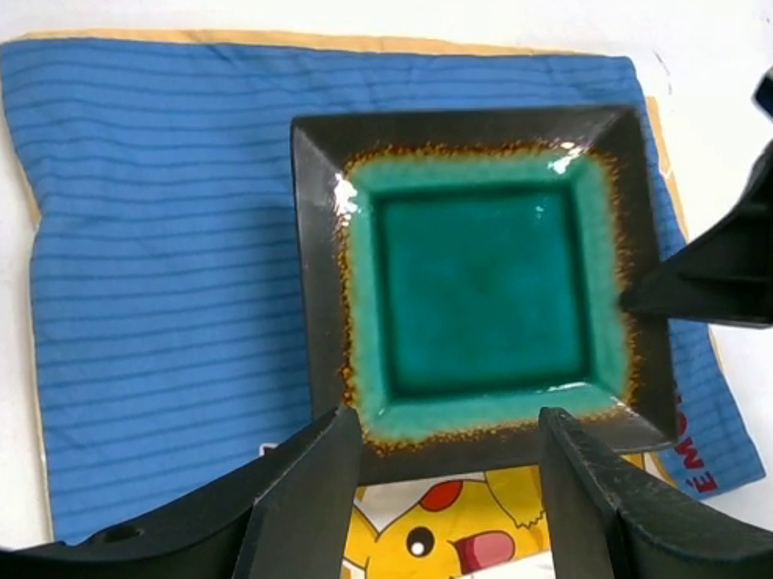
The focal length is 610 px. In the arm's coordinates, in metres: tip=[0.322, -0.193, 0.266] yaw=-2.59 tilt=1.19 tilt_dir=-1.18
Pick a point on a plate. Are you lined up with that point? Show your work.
Plate: pixel (473, 241)
Spot straight below the gripper: (309, 479)
Offset right in the image ≈ 0.075 m
Offset up in the image ≈ 0.133 m
Image right, in the arm's axes = (cos(yaw), sin(yaw)) = (cos(-2.59), sin(-2.59)) = (-0.852, -0.524)
Image up, in the arm's axes = (-sin(yaw), cos(yaw)) = (0.524, -0.852)
Move = offset right · image right + offset up · image up = 0.075 · (-0.852, -0.524) + 0.133 · (0.524, -0.852) = (0.006, -0.153) m
New position = tip + move = (0.322, -0.193) + (0.006, -0.153) = (0.328, -0.346) m
Distance to move = √(0.006² + (-0.153)²) = 0.153 m
Lined up (within 0.02 m)? 0.153 ≥ 0.02, so no
